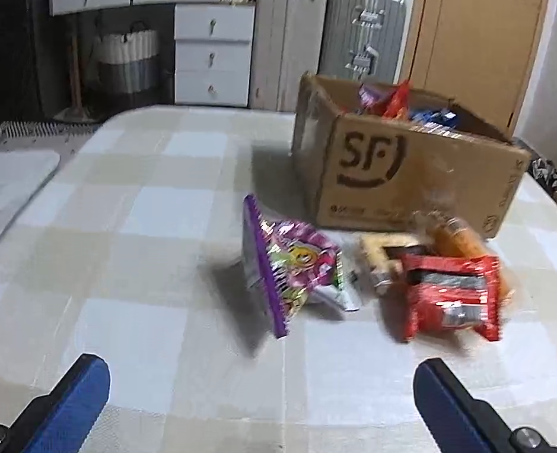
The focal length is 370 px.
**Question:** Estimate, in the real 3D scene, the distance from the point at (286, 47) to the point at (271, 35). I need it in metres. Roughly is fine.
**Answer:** 0.1 m

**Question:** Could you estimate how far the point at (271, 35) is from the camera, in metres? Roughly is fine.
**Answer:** 1.7 m

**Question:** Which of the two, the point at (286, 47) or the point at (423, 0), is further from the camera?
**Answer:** the point at (423, 0)

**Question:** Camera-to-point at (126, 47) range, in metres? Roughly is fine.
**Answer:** 1.7 m

